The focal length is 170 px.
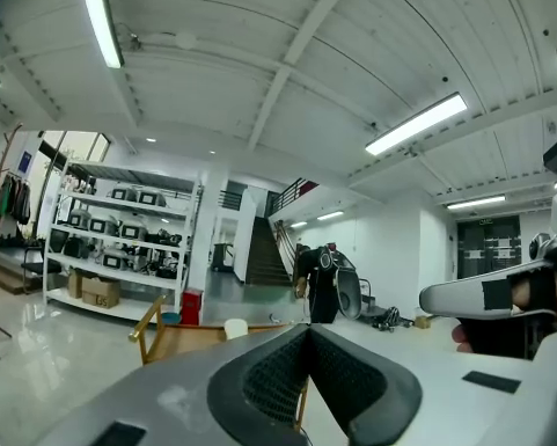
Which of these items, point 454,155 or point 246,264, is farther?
point 246,264

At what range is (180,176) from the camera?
1.98 m

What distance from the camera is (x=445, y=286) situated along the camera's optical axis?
0.300 feet

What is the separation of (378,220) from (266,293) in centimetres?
304.6

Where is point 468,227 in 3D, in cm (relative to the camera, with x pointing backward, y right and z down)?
(-329.2, 531.8, -0.3)

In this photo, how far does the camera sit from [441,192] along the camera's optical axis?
282.9 cm

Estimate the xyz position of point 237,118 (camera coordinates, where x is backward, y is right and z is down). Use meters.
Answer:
(-2.324, -0.595, -1.463)

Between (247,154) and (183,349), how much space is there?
272.5cm

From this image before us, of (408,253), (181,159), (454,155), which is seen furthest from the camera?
(181,159)

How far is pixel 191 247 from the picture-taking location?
2.35 meters

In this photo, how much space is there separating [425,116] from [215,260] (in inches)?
263.21

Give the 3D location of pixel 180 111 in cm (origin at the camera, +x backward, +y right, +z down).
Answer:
(-223.3, -144.6, -160.2)

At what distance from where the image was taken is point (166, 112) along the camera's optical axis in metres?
2.24

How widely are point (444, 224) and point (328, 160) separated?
3305mm

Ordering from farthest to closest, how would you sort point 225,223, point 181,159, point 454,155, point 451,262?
1. point 225,223
2. point 181,159
3. point 451,262
4. point 454,155

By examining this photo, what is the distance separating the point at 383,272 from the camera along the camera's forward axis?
3.30 meters

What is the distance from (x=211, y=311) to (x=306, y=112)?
9.785 feet

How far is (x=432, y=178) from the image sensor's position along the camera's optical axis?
8.271ft

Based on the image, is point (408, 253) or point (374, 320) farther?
point (408, 253)

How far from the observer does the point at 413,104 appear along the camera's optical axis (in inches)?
54.72

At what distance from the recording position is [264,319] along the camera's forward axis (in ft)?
8.43

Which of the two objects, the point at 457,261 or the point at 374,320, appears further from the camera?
the point at 457,261

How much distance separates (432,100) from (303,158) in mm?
2113
